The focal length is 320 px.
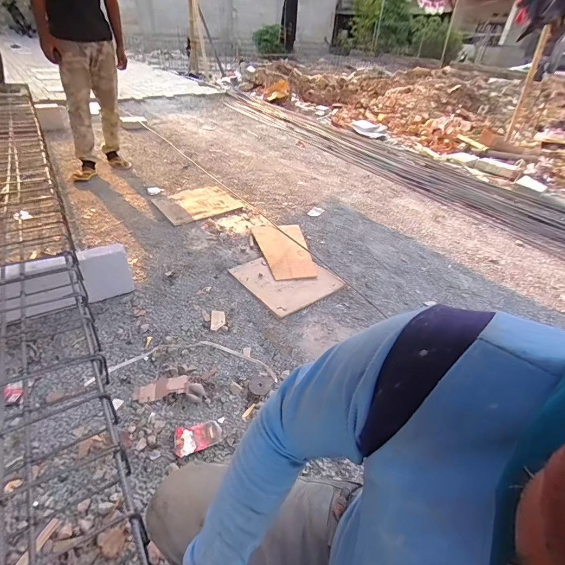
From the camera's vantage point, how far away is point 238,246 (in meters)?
1.678

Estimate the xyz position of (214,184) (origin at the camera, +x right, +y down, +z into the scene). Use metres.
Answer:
(-0.481, -0.692, 2.285)

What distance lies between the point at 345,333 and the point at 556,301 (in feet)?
3.547

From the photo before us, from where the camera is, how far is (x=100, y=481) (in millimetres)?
795

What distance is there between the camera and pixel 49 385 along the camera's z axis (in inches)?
38.69

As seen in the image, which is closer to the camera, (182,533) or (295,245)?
(182,533)

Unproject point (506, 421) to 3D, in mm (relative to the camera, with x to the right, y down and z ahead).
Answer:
(120, 75, 174)

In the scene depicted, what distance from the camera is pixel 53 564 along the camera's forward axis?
2.211 ft

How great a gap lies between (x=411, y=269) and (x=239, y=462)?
4.881 ft

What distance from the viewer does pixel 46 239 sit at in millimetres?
1534

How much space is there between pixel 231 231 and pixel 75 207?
0.943 metres

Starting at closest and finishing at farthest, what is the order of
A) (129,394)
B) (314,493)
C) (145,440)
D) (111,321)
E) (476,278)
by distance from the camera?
(314,493), (145,440), (129,394), (111,321), (476,278)

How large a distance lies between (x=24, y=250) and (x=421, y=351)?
181.4 centimetres

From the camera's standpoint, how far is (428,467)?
19.6 cm

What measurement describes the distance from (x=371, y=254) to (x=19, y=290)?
4.860 feet

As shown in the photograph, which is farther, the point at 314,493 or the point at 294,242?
the point at 294,242

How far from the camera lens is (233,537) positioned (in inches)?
13.90

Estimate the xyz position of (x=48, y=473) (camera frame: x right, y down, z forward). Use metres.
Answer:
(-0.584, 0.477, 0.807)

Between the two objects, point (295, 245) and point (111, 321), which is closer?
point (111, 321)

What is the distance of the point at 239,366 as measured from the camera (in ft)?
3.611

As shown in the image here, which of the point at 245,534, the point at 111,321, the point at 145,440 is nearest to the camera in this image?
the point at 245,534

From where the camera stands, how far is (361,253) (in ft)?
5.631

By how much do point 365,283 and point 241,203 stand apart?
101.2 cm
